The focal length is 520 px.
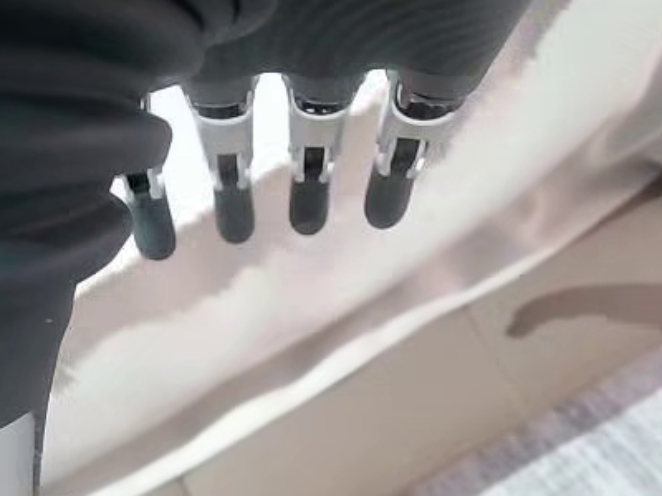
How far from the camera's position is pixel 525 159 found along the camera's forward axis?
28.5 cm

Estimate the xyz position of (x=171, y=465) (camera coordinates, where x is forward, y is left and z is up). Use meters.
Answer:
(0.293, 0.096, -0.131)

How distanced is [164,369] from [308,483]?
0.130 m

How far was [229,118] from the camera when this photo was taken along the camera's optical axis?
127 mm

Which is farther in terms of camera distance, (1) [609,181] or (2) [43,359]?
(1) [609,181]

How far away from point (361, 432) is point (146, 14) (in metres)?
0.303

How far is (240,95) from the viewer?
0.122 meters

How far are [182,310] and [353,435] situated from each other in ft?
0.501

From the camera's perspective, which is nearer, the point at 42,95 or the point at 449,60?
the point at 42,95

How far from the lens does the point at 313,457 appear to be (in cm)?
31.4

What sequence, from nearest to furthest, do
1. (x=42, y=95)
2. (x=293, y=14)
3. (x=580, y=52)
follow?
(x=42, y=95)
(x=293, y=14)
(x=580, y=52)

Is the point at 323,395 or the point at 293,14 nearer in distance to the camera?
the point at 293,14

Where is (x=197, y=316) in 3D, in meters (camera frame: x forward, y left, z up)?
(0.235, 0.062, -0.031)

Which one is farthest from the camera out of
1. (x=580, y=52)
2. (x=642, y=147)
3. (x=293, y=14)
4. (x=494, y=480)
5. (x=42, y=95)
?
(x=494, y=480)

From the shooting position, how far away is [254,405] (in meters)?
0.304

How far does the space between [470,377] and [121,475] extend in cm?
22.5

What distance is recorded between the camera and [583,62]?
27.3cm

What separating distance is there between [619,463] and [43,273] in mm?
636

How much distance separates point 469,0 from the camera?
0.084m

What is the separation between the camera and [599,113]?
29.0 centimetres

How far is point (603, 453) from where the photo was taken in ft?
1.840

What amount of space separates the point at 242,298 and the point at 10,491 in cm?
18.7

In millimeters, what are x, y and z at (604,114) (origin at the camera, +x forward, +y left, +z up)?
(293, -132, 63)
